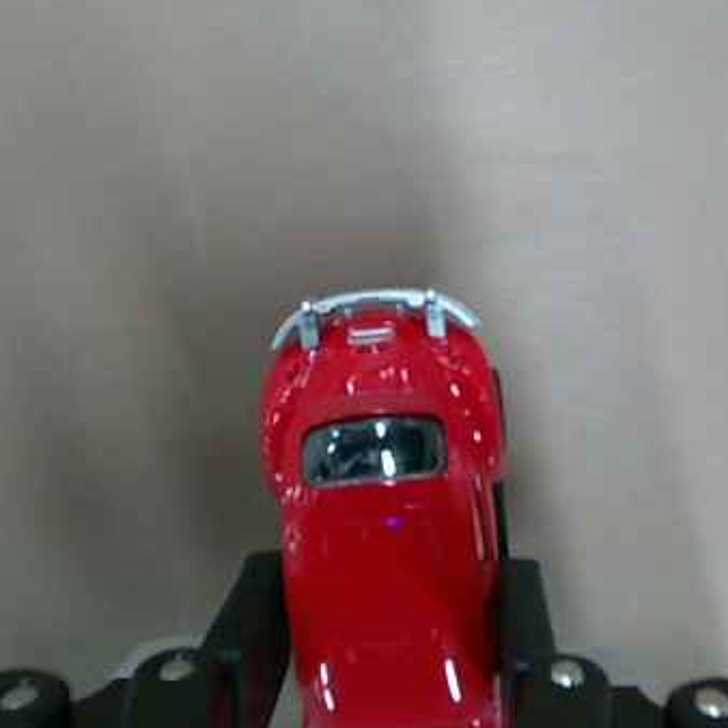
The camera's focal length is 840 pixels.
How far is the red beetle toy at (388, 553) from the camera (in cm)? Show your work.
Real size ≈ 3.9 cm
Opposite edges: (283, 553), (500, 553)
Apparent size = 500 - 283 = 217 px
Distance = focal length × real size / apparent size = 840 × 3.9 / 217 = 15.1 cm
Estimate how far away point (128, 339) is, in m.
0.19
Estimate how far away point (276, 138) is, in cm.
19.2
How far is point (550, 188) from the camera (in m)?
0.20
